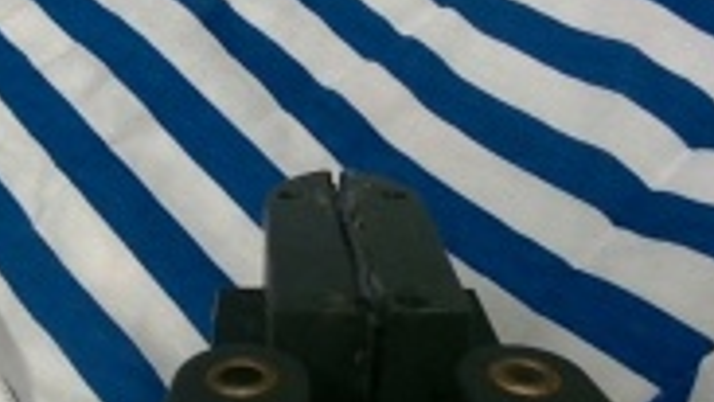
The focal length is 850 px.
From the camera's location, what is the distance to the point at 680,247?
128mm

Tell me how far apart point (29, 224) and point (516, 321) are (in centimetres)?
8.4

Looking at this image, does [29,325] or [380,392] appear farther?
[29,325]

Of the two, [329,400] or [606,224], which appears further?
[606,224]

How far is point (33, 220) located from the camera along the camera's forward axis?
145 millimetres

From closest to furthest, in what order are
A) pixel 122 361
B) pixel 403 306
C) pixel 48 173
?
pixel 403 306
pixel 122 361
pixel 48 173

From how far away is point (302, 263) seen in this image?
83mm

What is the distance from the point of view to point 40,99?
0.161 meters

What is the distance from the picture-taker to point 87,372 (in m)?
0.127

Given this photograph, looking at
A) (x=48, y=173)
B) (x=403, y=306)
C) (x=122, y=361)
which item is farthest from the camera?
(x=48, y=173)

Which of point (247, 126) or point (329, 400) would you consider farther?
point (247, 126)

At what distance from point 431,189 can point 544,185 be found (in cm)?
1.8

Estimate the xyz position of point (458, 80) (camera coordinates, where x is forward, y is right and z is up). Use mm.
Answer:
(155, 18, 22)

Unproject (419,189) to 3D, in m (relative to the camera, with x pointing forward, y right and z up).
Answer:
(0.144, 0.010, 0.002)

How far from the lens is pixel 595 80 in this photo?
15.3 cm

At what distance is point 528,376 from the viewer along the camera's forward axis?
0.073 metres

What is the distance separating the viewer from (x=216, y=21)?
0.550ft

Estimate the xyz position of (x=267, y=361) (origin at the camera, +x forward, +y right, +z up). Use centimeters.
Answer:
(7.1, -0.8, -1.3)

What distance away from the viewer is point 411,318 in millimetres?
74

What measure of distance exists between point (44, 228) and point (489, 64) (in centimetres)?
8.5

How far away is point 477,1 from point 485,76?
19mm

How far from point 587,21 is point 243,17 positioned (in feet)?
0.213

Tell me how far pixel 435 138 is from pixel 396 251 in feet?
0.223
